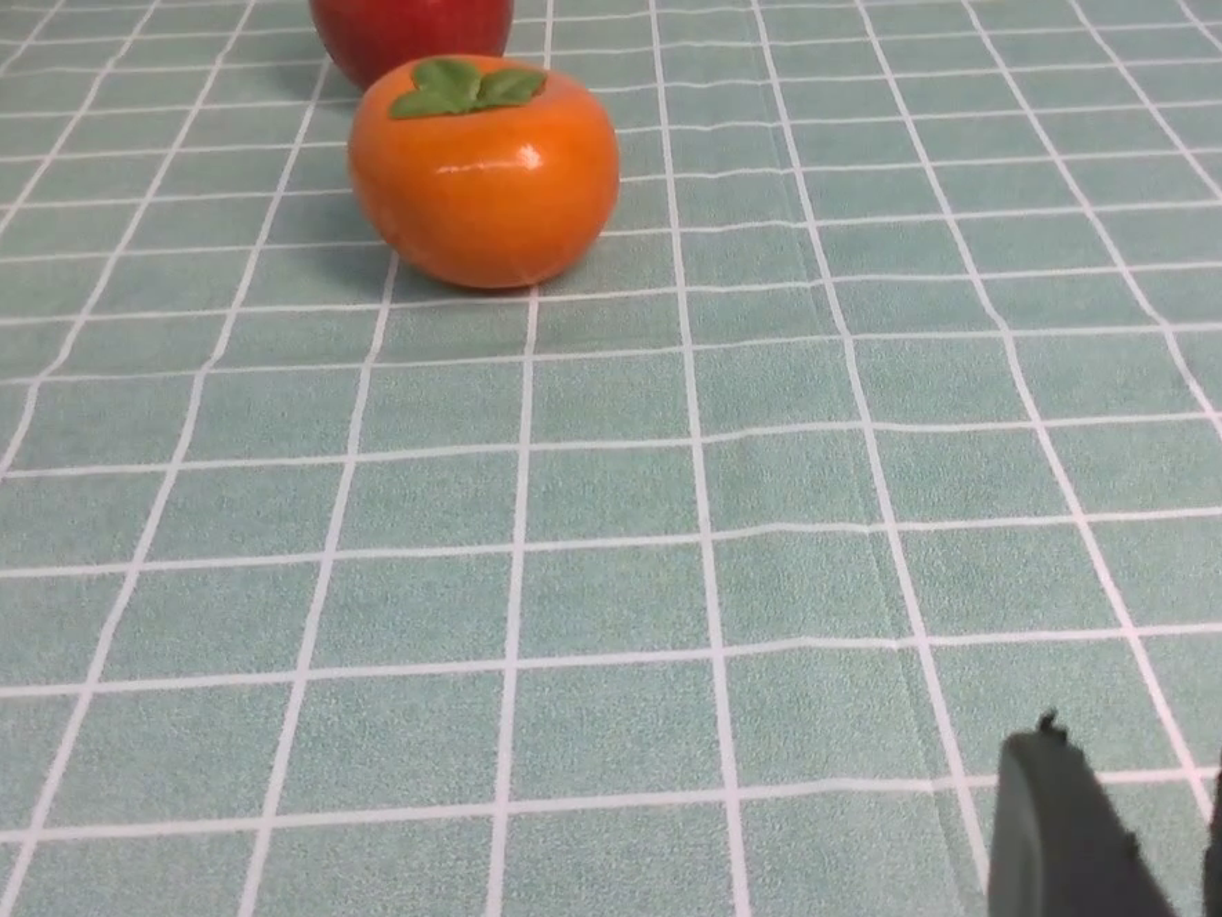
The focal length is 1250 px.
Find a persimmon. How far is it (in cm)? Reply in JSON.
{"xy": [485, 174], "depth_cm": 39.5}
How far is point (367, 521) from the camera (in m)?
0.35
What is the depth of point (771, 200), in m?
0.48
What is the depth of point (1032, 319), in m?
0.41
